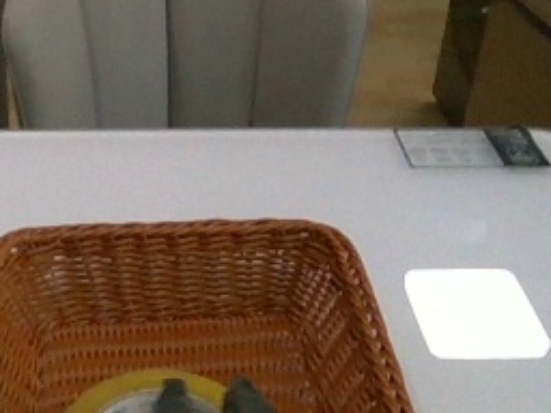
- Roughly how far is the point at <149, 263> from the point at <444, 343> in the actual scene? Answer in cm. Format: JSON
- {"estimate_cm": 21.4}
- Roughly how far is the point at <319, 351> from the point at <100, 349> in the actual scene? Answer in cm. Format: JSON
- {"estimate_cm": 14.1}
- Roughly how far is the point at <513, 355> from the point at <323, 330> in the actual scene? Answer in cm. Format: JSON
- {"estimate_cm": 15.2}
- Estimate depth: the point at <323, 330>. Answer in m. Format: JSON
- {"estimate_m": 0.555}
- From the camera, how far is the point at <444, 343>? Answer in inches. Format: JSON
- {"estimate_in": 24.5}
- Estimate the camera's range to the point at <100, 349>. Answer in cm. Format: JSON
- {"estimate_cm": 55.3}
